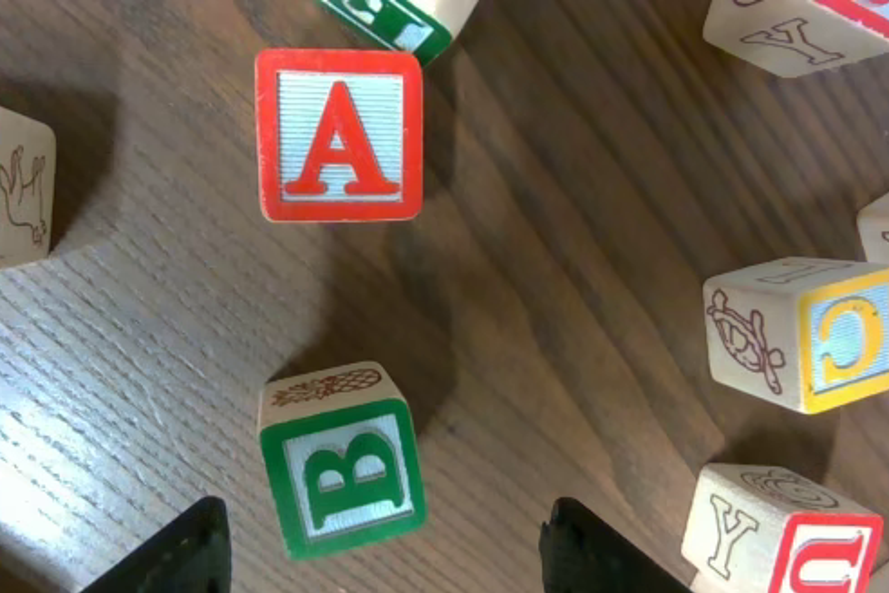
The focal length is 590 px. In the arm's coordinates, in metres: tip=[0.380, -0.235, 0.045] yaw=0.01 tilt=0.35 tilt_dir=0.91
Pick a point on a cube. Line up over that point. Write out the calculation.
Cube: at (338, 134)
Where the gripper would land: (351, 476)
Offset right in the image ≈ -0.003 m
Offset up in the image ≈ 0.065 m
Image right, in the arm's axes = (cos(yaw), sin(yaw)) = (cos(0.01), sin(0.01)) = (1.000, 0.010)
Image up, in the arm's axes = (-sin(yaw), cos(yaw)) = (-0.010, 1.000)
Move = offset right × image right + offset up × image up = -0.003 × (1.000, 0.010) + 0.065 × (-0.010, 1.000) = (-0.004, 0.065) m
Goal = tip + move = (0.380, -0.235) + (-0.004, 0.065) = (0.376, -0.170) m
Length of the move = √((-0.004)² + 0.065²) = 0.065 m
Lined up before the move (within 0.02 m)? 0.065 ≥ 0.02, so no
